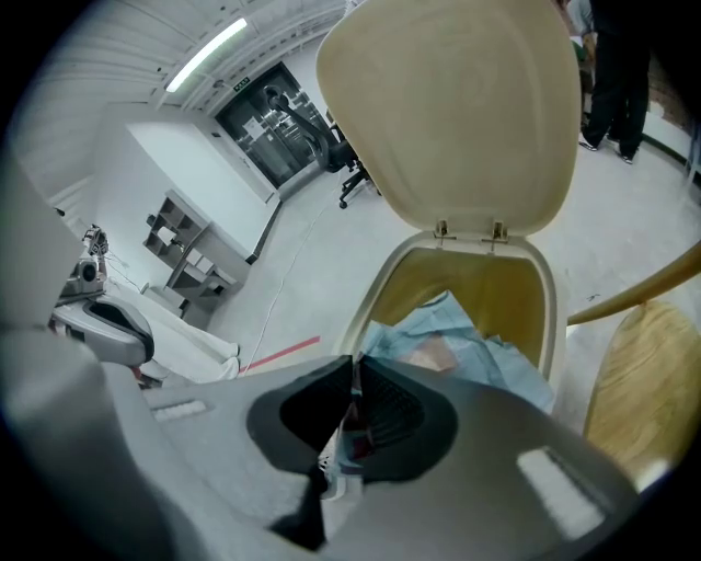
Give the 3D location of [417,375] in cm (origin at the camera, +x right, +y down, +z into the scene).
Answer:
(3.4, 5.4, 7.8)

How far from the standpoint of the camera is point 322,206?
1766 millimetres

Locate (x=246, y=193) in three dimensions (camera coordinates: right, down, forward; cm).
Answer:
(-183.1, -140.7, 236.0)

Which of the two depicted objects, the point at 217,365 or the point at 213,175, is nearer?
the point at 217,365

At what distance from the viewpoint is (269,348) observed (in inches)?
32.90

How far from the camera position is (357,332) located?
18.8cm

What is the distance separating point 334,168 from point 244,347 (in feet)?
4.865

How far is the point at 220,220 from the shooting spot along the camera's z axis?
1620mm

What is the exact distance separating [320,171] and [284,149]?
40.69 inches

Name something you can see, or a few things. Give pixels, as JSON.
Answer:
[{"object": "trash", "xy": [482, 357]}]

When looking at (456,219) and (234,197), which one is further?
(234,197)

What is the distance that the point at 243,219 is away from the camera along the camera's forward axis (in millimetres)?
2017

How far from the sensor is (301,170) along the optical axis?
346.6 centimetres

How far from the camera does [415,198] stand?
0.170m

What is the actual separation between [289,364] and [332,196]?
1732mm

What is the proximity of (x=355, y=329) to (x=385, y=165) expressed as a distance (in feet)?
0.589

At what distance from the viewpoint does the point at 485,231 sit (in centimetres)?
15.6

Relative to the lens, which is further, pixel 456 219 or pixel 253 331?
pixel 253 331
